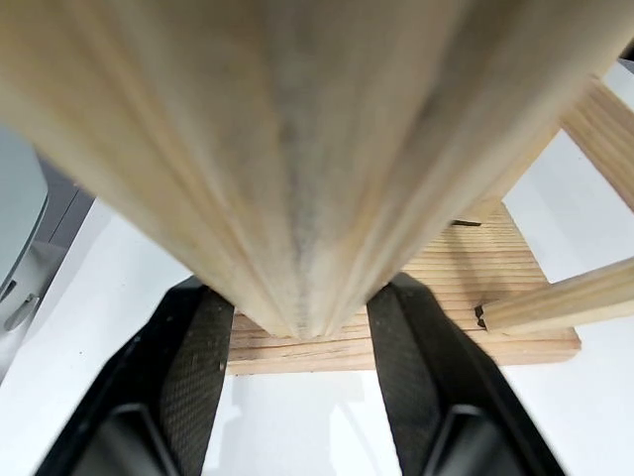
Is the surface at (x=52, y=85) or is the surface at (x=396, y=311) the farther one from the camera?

the surface at (x=396, y=311)

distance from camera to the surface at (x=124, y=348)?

roughly 2.4 inches

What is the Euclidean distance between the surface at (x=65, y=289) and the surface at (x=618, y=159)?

roughly 12.2 inches

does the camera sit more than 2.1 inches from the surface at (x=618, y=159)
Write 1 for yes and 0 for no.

1

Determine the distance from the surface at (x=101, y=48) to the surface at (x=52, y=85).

roughly 0.3 inches

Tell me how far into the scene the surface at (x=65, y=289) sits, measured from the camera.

roughly 7.8 inches

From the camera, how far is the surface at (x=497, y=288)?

roughly 8.0 inches

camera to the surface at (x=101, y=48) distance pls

roughly 1.3 inches

